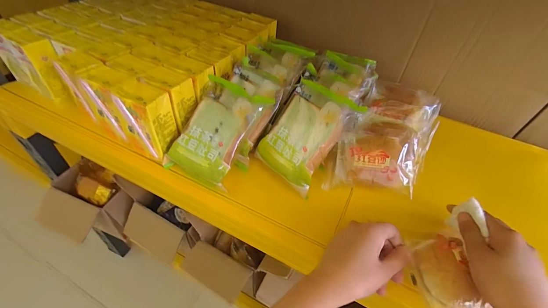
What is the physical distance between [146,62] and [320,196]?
1.092 feet

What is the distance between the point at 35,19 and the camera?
0.474 meters

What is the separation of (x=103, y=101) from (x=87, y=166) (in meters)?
0.380

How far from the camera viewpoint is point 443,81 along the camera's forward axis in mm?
530

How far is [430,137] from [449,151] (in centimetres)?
23.6

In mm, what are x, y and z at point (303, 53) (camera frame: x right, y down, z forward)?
(52, -176, 461)

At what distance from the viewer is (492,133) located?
1.754 feet

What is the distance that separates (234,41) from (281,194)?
11.11 inches

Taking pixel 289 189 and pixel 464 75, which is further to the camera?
pixel 464 75

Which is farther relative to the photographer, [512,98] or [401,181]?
[512,98]

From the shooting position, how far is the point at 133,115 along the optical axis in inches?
13.77

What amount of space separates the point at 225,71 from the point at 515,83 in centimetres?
51.3

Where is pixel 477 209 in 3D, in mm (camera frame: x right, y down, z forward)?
(226, 61, 293)

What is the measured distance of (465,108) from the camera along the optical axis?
54.6cm

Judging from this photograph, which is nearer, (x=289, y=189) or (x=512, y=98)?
(x=289, y=189)

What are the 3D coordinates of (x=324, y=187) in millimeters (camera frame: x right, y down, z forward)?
(74, 50, 389)

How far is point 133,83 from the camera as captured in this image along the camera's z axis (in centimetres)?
36.6

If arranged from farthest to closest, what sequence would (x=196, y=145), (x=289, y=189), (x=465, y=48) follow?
(x=465, y=48) → (x=289, y=189) → (x=196, y=145)

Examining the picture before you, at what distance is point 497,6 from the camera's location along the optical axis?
1.362 feet

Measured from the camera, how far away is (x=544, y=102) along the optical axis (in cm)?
47.2

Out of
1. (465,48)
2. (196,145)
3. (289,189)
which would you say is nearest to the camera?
(196,145)

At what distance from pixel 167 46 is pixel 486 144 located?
644 millimetres

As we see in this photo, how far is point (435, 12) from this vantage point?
0.462 meters
